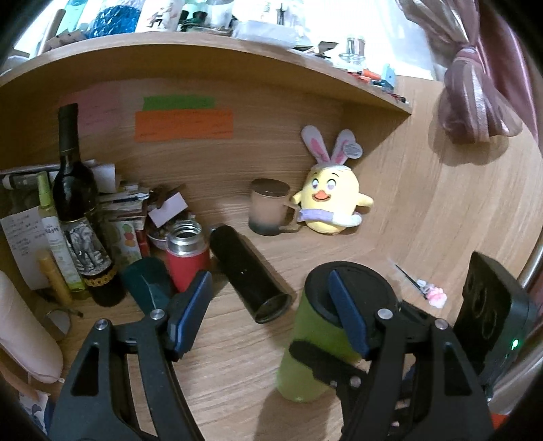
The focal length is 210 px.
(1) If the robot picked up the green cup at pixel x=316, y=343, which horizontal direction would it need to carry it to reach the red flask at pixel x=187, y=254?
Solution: left
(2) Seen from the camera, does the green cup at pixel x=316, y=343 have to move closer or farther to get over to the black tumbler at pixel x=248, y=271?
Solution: farther
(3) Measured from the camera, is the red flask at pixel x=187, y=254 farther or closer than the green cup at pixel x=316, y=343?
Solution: farther
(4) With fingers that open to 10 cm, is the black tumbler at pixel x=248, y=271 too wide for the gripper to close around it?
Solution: nope
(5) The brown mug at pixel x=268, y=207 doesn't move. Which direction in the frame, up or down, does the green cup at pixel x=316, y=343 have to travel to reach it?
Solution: up
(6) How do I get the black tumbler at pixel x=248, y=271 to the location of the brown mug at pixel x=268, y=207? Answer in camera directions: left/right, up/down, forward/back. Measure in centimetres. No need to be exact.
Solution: right 3 cm, then up 10 cm, then forward 15 cm
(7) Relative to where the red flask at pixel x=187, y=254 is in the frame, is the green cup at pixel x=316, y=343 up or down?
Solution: down
